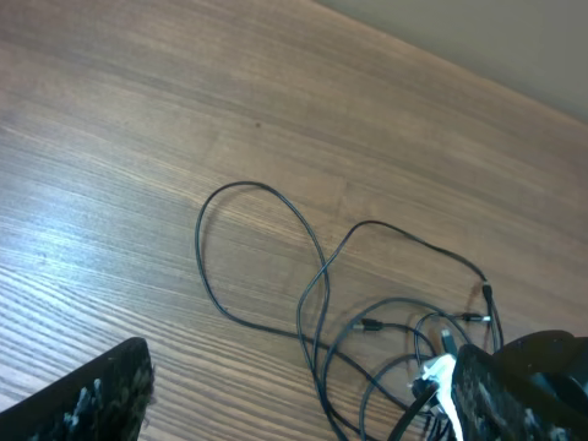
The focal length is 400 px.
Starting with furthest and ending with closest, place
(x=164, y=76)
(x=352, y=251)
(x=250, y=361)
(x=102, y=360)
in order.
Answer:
(x=164, y=76)
(x=352, y=251)
(x=250, y=361)
(x=102, y=360)

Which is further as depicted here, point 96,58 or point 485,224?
point 485,224

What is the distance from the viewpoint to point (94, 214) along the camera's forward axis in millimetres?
402

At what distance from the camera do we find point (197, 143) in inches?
18.07

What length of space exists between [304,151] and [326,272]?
0.504ft

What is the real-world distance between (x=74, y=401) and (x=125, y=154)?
0.409m

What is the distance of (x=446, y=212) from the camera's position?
19.79 inches

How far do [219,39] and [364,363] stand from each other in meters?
0.438

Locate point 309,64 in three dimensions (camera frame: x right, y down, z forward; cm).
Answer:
(2.1, -21.5, 54.5)

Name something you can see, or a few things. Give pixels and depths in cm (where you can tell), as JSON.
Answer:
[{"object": "wooden tabletop", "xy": [99, 159], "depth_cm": 42.6}, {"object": "cables", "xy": [320, 294]}]

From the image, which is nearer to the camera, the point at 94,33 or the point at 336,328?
the point at 336,328

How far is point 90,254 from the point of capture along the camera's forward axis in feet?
1.270

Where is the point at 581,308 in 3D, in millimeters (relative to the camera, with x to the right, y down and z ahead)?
(370, 113, 494)

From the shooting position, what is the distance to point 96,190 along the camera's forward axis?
412 mm

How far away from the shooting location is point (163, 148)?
0.447 m

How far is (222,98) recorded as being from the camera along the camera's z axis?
1.612 ft

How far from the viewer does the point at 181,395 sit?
0.358m

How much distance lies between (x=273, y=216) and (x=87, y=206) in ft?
0.621
